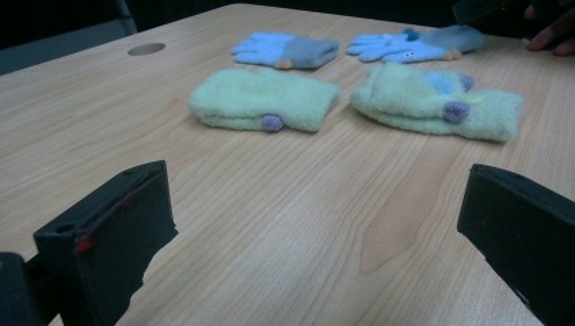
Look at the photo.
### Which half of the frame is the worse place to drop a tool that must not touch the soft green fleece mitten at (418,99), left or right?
Right.

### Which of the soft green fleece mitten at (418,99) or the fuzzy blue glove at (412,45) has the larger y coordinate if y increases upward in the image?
The fuzzy blue glove.

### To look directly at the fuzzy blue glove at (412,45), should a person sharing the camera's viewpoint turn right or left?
Right.

